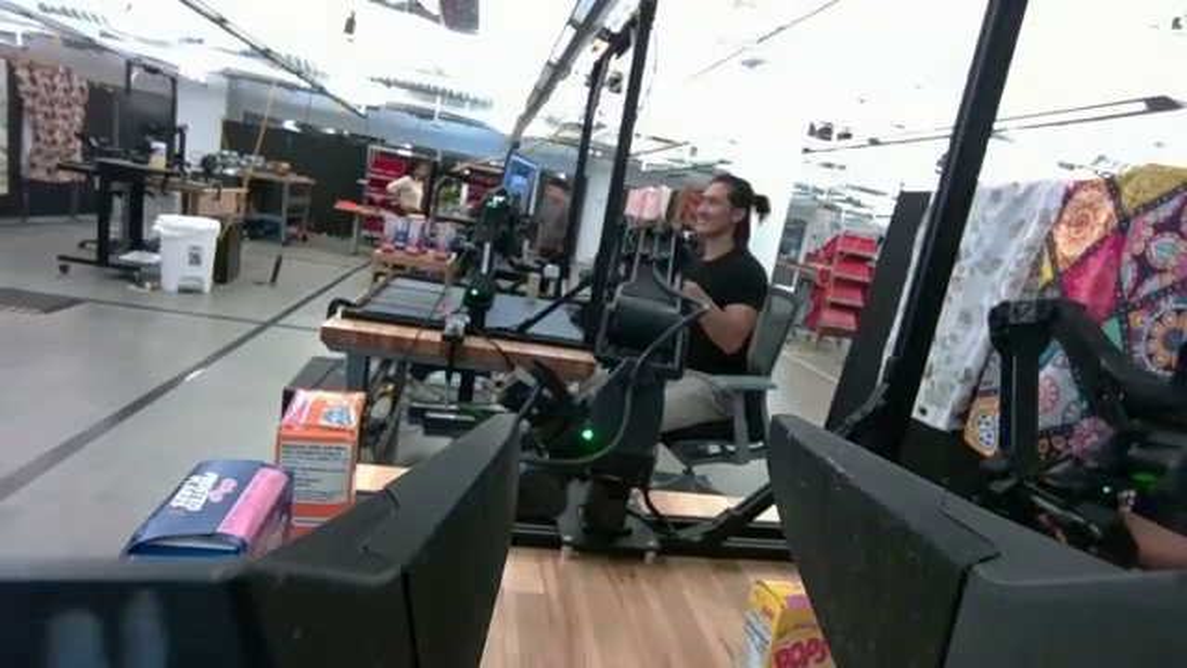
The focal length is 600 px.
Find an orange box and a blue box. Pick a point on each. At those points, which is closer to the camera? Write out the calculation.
Orange box: pixel (319, 429), depth: about 32.6 cm
Blue box: pixel (219, 520), depth: about 22.4 cm
Compare the depths: 22.4 < 32.6
Answer: blue box
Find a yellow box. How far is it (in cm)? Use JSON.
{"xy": [789, 637], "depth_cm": 50.6}
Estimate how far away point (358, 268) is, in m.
6.003
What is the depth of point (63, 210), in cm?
533.0
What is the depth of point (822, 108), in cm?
487.4
